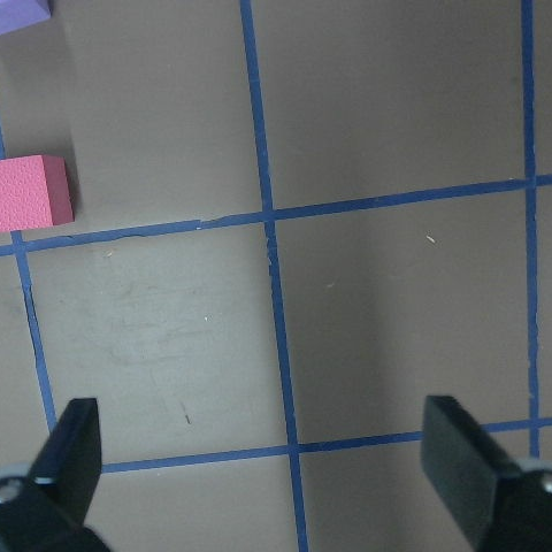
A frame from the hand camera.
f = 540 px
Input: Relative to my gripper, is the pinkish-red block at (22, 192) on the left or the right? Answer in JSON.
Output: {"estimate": "left"}
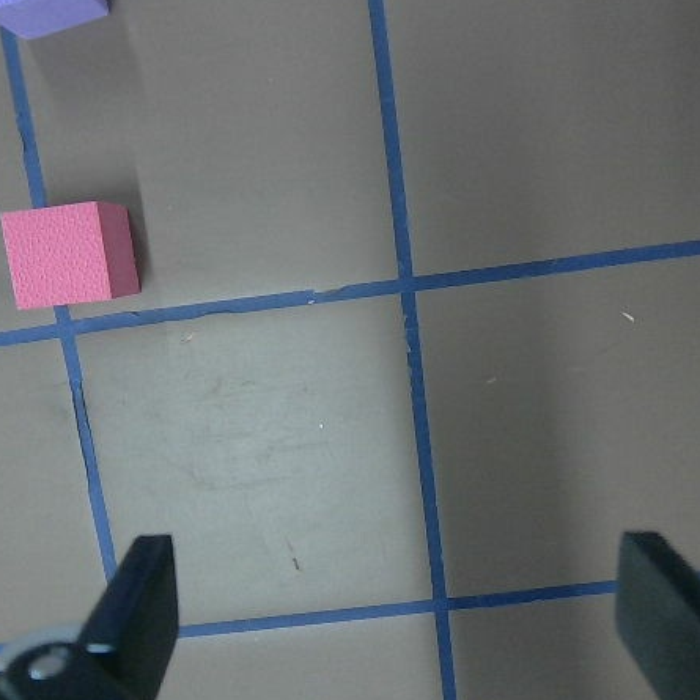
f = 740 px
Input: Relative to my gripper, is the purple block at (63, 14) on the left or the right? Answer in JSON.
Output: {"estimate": "left"}
